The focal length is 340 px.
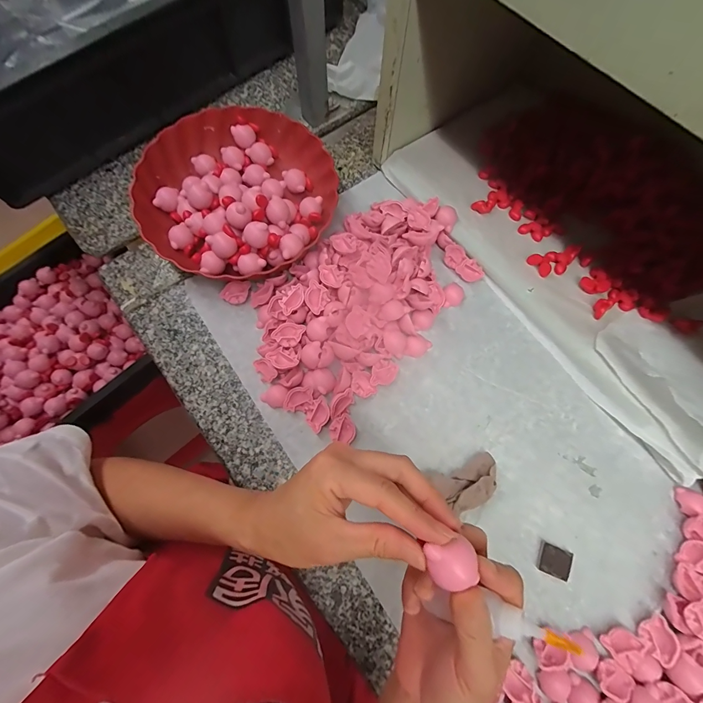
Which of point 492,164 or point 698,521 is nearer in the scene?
point 698,521

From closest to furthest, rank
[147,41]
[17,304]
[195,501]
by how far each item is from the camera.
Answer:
[195,501] < [147,41] < [17,304]

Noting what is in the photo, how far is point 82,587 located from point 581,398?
470 millimetres

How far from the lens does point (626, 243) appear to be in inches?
16.21

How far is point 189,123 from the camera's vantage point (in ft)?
1.436

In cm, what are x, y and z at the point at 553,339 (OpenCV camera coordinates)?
(24.9, -1.5, 41.2)

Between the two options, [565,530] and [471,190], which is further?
[471,190]

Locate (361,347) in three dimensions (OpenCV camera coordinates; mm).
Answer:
(12, -5, 387)

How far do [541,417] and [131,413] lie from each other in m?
0.701

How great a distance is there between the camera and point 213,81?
19.66 inches

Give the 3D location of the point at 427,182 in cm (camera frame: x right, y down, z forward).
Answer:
(10.7, -23.6, 47.0)

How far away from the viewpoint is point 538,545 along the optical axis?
1.145ft

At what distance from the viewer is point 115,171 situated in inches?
18.45

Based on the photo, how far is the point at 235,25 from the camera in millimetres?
462

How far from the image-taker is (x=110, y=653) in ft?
0.485

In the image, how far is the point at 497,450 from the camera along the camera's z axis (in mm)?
376

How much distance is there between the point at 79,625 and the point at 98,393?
0.478 metres

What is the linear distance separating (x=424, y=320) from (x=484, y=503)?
215 millimetres

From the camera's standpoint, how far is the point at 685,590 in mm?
328

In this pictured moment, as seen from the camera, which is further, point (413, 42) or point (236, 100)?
point (236, 100)

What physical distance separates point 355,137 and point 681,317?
1.609 ft

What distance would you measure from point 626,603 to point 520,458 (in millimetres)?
163

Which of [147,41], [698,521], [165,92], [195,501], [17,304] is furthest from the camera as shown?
[17,304]
